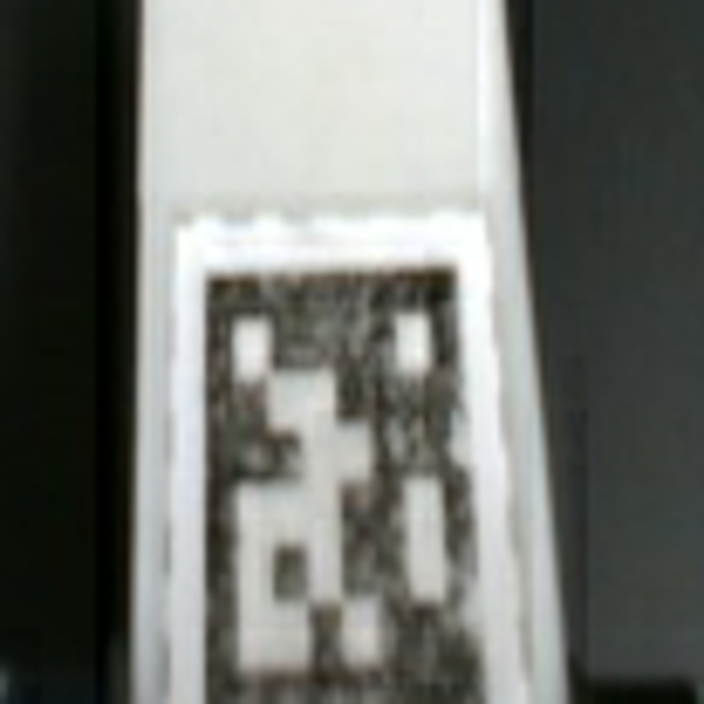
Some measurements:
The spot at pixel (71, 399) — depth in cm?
12.6 cm

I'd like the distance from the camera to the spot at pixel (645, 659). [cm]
13.2 cm

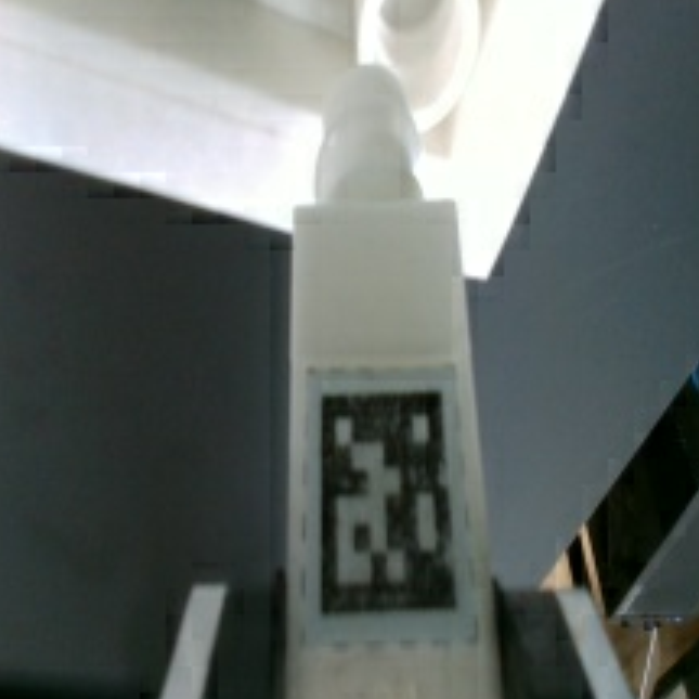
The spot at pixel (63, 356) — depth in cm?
22.6 cm

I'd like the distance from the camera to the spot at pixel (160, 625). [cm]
34.6 cm

